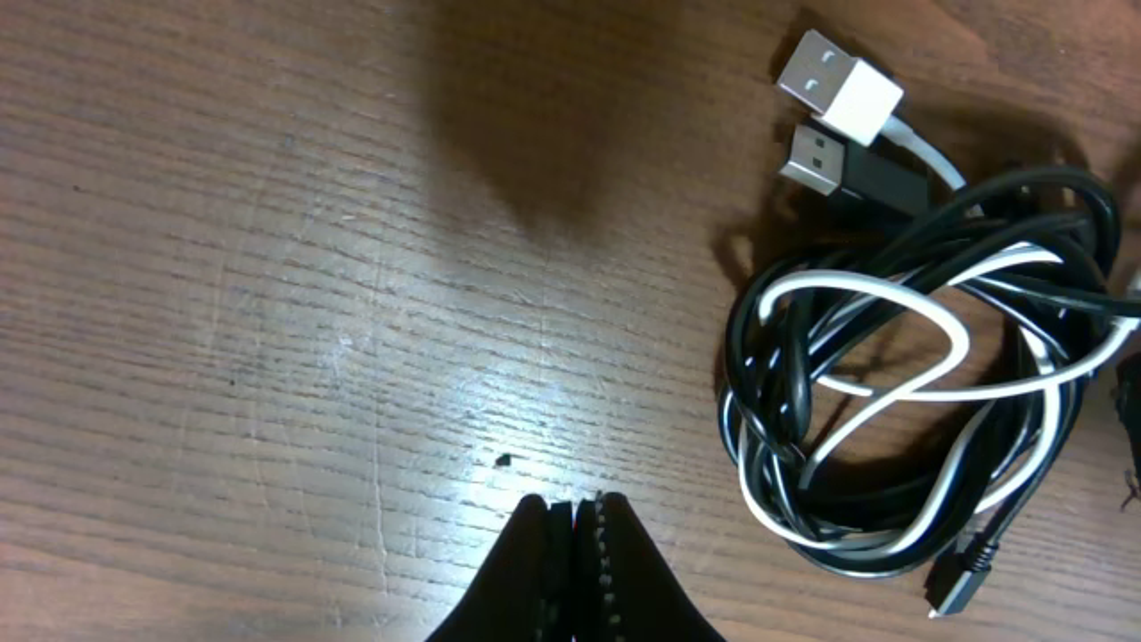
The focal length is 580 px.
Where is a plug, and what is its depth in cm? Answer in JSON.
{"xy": [829, 79], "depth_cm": 11.8}
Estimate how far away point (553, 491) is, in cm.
15.7
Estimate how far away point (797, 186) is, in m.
0.13
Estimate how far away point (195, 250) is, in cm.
12.4
